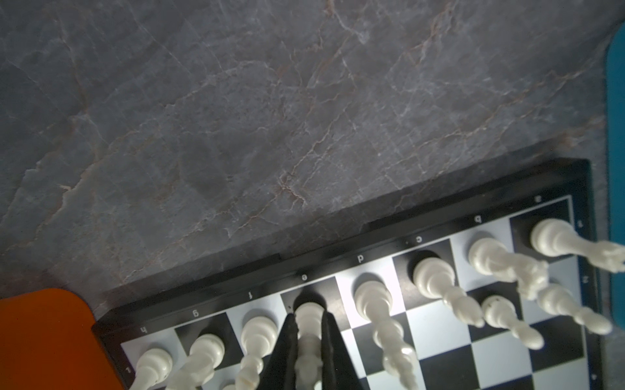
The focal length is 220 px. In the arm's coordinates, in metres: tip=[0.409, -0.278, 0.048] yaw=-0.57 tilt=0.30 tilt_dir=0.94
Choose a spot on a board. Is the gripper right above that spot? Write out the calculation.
Board: pixel (469, 358)
Where the gripper would land: (308, 325)
Gap right in the image ≈ 0.094 m
Gap up in the image ≈ -0.041 m
Image right, in the arm's axes = (cos(yaw), sin(yaw)) = (cos(-0.57), sin(-0.57)) = (0.842, -0.540)
Image up, in the arm's axes = (-sin(yaw), cos(yaw)) = (0.540, 0.842)
Move = gap right × image right + gap up × image up = 0.094 × (0.842, -0.540) + (-0.041) × (0.540, 0.842) = (0.057, -0.085) m
Target = tip + move = (0.409, -0.278) + (0.057, -0.085) = (0.466, -0.363) m
Distance to move = √(0.057² + (-0.085)²) = 0.102 m
Lined up (within 0.02 m)? 0.102 ≥ 0.02, so no
